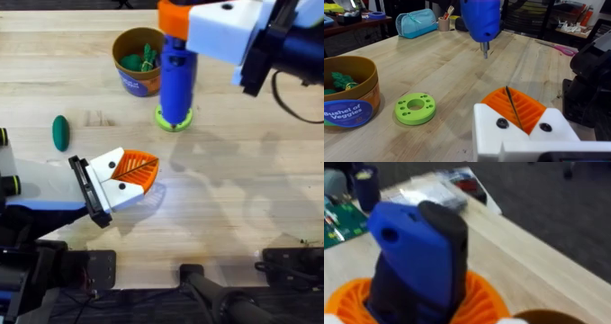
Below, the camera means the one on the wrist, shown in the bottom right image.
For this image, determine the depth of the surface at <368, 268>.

Around 74.6 cm.

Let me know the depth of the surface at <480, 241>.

Around 83.2 cm.

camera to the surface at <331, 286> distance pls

Around 69.4 cm.

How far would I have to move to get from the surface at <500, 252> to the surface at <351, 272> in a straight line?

Around 32.4 cm.

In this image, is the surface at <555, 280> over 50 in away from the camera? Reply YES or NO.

NO.

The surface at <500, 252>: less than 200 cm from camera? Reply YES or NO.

YES.

